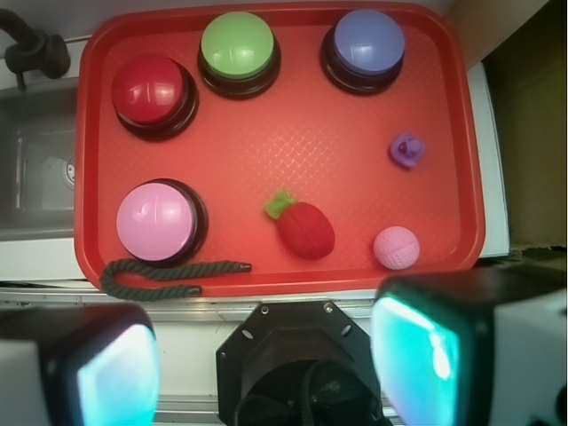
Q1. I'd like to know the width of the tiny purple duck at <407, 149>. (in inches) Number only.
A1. 1.3

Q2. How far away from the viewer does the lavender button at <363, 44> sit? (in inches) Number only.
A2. 10.9

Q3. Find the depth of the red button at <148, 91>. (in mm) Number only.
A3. 269

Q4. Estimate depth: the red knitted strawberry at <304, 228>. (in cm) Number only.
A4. 26.1

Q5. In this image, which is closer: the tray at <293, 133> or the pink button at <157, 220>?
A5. pink button

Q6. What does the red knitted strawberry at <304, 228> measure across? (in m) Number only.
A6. 0.043

